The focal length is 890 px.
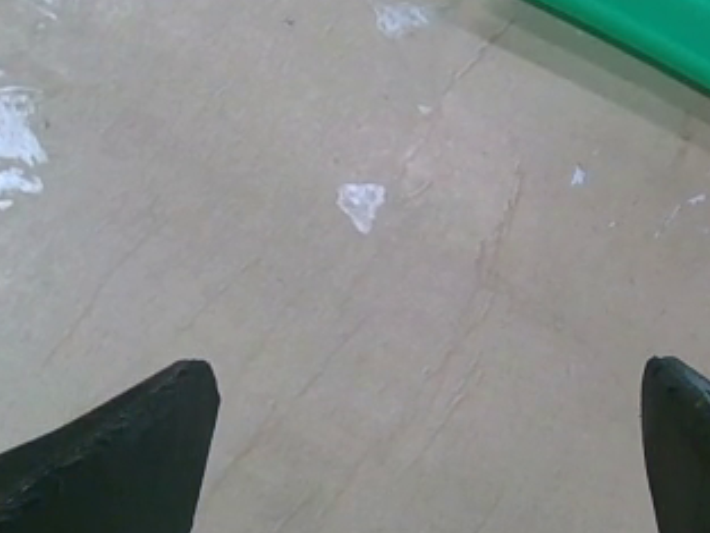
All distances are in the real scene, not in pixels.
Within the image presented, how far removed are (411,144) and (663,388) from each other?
0.192 meters

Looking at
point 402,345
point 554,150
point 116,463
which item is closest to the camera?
point 116,463

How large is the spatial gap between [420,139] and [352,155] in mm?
26

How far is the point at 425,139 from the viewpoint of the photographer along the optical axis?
31.0 centimetres

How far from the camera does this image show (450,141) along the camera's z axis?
31.2 cm

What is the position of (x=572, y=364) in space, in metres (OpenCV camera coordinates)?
(0.079, 0.035, 0.314)

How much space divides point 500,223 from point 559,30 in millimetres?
81

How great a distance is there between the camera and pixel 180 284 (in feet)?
0.931

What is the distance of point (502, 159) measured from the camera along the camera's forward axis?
1.039 ft

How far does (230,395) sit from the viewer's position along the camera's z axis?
28.4cm

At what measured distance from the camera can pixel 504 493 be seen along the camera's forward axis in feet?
0.993

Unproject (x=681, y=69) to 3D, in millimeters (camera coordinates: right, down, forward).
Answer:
(122, -74, 314)

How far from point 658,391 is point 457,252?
17.8 centimetres

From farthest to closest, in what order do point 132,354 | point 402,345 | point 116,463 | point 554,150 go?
point 554,150 > point 402,345 > point 132,354 > point 116,463

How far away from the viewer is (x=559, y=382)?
1.024 feet

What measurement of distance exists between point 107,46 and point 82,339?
91 millimetres

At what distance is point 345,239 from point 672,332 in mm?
132

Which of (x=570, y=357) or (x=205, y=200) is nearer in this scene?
(x=205, y=200)

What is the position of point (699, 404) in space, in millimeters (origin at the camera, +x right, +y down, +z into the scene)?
(46, 19, 115)

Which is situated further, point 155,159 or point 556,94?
point 556,94

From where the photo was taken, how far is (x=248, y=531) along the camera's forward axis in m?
0.281

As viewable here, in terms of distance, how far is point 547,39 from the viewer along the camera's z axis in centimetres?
32.7
